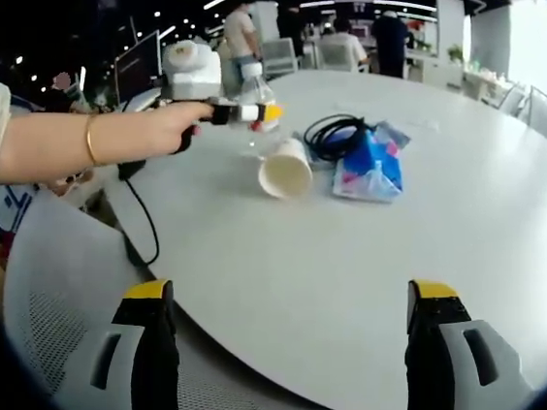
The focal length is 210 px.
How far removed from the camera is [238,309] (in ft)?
0.635

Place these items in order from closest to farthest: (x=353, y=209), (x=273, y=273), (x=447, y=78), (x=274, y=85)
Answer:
(x=273, y=273) < (x=353, y=209) < (x=274, y=85) < (x=447, y=78)

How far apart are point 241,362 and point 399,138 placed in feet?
1.406

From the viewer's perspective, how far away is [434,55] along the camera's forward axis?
9.264 ft

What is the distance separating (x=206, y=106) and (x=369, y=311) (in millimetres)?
288

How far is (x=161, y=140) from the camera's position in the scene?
7.79 inches

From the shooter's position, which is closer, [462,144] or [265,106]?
[265,106]

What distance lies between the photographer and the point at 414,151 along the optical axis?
0.318 m

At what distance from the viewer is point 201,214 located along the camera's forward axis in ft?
0.997

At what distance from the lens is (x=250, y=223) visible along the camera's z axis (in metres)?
0.274

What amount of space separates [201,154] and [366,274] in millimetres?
410

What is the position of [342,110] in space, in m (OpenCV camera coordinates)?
(0.186, -0.258, 0.493)

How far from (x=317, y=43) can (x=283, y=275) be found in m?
2.691

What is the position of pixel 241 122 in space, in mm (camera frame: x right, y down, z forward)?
(-46, -113, 265)

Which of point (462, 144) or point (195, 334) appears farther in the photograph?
point (462, 144)

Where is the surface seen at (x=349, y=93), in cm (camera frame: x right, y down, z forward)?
(25.6, -38.1, 59.4)

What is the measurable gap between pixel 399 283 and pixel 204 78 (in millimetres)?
310

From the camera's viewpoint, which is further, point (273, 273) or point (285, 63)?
point (285, 63)

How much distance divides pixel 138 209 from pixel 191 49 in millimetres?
313

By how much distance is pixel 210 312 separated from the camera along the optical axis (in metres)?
0.194

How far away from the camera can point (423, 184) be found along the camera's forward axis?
0.849 feet

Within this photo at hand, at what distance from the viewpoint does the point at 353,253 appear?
21.4 centimetres

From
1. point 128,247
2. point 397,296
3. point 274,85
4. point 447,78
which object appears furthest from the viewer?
point 447,78
